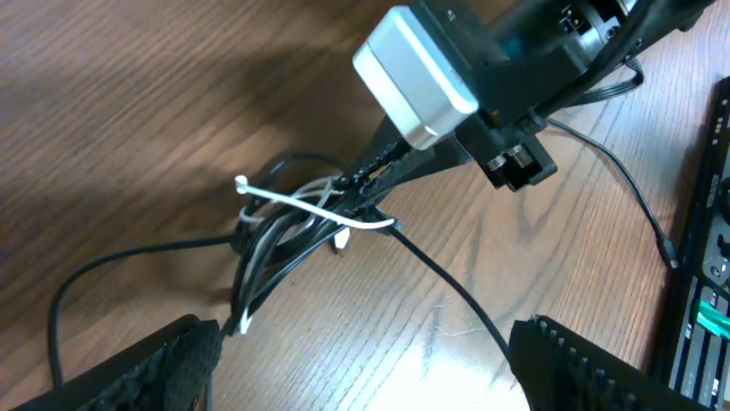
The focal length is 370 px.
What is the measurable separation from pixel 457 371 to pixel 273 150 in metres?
0.221

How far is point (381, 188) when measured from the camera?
0.668 feet

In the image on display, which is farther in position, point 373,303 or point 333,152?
point 333,152

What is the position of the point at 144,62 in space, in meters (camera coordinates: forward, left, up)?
(0.275, 0.167, 0.107)

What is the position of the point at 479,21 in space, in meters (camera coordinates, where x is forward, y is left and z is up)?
(0.132, -0.040, 0.066)

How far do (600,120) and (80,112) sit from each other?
47.4 cm

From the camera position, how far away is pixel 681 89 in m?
0.452

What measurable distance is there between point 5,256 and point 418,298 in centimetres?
27.0

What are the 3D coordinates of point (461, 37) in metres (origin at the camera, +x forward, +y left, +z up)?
(0.117, -0.030, 0.053)

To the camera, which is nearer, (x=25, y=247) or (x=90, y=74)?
(x=25, y=247)

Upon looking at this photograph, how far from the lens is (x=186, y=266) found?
0.248 m

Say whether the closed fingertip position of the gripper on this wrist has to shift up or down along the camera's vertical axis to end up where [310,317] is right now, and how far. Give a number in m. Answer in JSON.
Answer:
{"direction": "down", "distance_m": 0.045}

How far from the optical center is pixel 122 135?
25.7 centimetres

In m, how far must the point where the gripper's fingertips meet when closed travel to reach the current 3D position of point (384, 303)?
0.190

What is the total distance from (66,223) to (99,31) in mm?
145

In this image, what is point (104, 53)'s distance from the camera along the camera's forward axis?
0.268m

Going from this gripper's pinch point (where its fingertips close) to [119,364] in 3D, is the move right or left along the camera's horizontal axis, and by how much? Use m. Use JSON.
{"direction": "left", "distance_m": 0.044}

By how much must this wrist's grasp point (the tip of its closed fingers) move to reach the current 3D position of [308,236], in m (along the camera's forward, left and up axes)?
(0.119, 0.033, 0.016)

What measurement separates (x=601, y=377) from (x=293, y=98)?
283 millimetres

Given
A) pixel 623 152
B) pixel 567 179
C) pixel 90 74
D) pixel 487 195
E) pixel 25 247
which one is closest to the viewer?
pixel 25 247

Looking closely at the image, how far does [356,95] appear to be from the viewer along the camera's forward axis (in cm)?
31.9

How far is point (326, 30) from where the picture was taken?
32.7 cm

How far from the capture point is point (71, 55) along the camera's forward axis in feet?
0.858

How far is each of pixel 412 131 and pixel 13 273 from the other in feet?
0.838

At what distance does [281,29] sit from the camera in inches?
12.40

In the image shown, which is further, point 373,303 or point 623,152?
point 623,152

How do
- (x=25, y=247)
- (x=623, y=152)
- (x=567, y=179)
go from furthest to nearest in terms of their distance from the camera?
(x=623, y=152) > (x=567, y=179) > (x=25, y=247)
